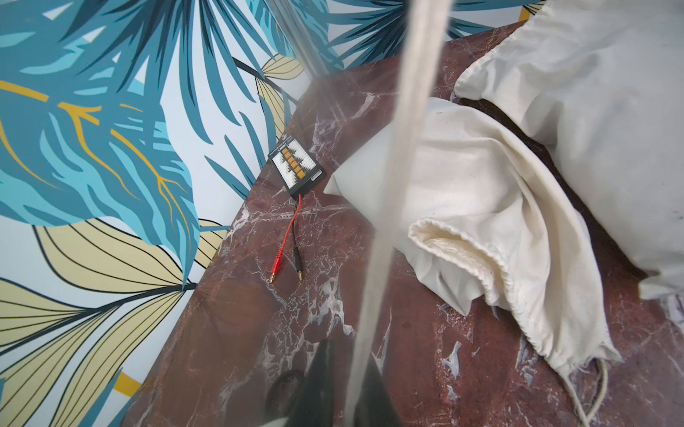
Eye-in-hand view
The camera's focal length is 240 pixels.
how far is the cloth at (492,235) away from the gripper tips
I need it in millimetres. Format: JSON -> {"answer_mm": 131}
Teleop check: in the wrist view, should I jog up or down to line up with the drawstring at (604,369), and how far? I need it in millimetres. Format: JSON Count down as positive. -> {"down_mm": 78}
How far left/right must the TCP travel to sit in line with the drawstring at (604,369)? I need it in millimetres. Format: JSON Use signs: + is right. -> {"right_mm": 183}
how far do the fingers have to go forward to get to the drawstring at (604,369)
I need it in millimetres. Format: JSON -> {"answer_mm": 39}
